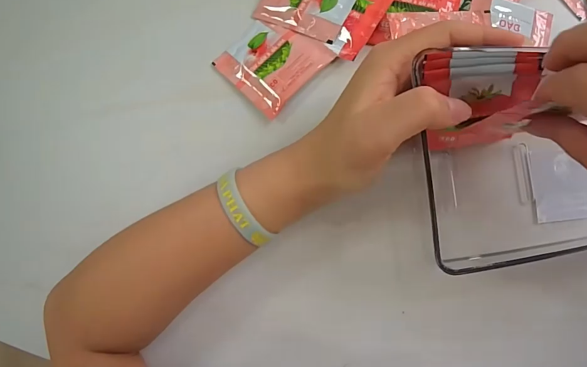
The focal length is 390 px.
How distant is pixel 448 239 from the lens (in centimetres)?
22.7

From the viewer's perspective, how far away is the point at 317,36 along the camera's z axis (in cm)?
26.8

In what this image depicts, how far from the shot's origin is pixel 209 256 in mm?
219

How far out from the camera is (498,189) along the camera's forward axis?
0.745 feet

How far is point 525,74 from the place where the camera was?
161 mm

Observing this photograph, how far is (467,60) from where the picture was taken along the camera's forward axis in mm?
168

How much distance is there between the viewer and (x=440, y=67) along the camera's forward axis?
0.560 feet

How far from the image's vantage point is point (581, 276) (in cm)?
19.5

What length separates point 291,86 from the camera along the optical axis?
26.3 centimetres
